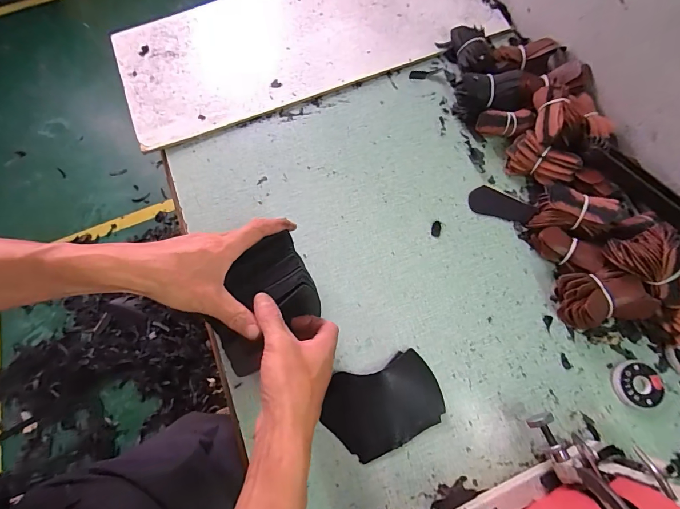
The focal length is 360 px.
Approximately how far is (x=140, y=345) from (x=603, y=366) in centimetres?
116.7

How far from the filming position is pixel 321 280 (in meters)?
0.435

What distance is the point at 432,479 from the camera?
36.8 centimetres

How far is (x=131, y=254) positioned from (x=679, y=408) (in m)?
0.559

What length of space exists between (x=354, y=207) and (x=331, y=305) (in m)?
0.127

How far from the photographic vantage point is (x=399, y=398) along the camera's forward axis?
0.380 meters

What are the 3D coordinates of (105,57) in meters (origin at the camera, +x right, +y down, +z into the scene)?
(-0.954, -0.803, 1.474)

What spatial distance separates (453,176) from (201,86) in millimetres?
368

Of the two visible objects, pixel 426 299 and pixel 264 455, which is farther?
pixel 426 299

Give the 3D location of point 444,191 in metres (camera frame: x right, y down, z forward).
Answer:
(0.133, -0.081, 0.463)

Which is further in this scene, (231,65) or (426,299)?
(231,65)

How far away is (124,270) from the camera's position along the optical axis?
29.1 centimetres

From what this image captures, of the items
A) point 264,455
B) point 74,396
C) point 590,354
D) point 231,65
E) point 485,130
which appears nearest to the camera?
point 264,455

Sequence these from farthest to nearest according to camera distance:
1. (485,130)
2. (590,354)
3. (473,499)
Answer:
(485,130) → (590,354) → (473,499)

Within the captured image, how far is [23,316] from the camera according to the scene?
1.139m

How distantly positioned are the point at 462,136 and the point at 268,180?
0.264 meters

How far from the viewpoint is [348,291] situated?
430 millimetres

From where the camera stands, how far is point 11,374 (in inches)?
43.16

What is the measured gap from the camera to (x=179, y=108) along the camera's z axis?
1.630ft

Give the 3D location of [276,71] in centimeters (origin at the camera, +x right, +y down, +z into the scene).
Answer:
(-9.0, -26.0, 51.2)

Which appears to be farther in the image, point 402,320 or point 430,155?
point 430,155

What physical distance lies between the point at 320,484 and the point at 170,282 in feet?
0.829

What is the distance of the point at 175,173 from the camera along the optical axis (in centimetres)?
47.6
